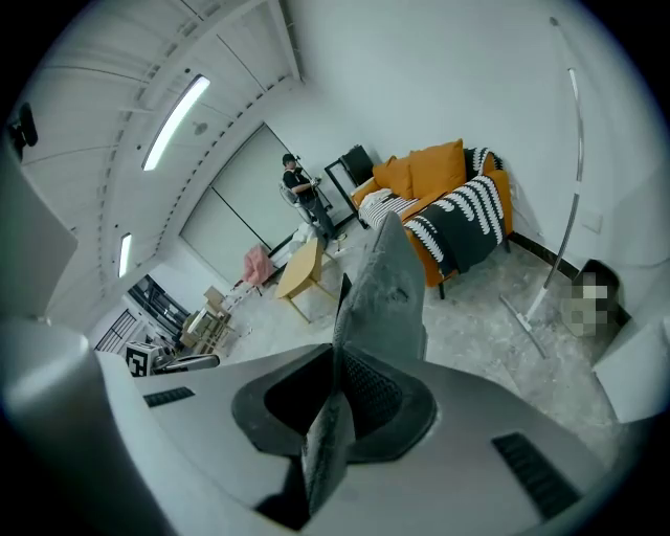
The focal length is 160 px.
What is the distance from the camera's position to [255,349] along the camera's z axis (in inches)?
73.36

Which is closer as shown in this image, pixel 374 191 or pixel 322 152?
pixel 374 191

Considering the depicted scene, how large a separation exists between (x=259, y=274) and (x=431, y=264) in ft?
10.442

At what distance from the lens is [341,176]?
2.045 m

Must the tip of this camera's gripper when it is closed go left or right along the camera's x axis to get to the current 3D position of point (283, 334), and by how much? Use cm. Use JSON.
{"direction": "left", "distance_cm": 59.8}

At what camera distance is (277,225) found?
130.95 inches

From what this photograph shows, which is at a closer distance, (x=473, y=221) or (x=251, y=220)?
(x=473, y=221)

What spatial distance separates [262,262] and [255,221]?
0.942 m

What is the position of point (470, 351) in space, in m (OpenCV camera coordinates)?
(0.658, 0.396, 0.582)

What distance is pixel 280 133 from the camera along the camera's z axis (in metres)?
2.240

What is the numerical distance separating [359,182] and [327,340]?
2.149 m

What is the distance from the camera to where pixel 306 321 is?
1.626m

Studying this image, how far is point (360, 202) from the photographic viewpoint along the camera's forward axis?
1.910 meters

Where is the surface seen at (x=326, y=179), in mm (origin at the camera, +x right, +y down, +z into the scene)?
(-166, -1680, 2719)

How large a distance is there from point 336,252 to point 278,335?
1393 mm

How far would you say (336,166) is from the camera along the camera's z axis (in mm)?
1990

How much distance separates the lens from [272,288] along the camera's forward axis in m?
3.193

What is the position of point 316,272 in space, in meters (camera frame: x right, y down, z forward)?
(-0.159, 0.026, 1.367)

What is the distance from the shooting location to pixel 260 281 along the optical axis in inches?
126.14

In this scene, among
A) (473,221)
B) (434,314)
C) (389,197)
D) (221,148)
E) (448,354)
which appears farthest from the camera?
(221,148)

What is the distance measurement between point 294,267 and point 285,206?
2071 millimetres

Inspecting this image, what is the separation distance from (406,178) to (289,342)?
1.882 meters

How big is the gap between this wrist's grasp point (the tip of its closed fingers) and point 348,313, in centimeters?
2.8

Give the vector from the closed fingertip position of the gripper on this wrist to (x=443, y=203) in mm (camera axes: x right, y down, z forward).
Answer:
(484, -345, 485)

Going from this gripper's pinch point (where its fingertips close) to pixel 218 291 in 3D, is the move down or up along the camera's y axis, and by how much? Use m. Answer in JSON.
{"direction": "down", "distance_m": 0.566}

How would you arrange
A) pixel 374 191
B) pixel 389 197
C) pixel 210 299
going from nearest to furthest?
pixel 389 197 → pixel 374 191 → pixel 210 299
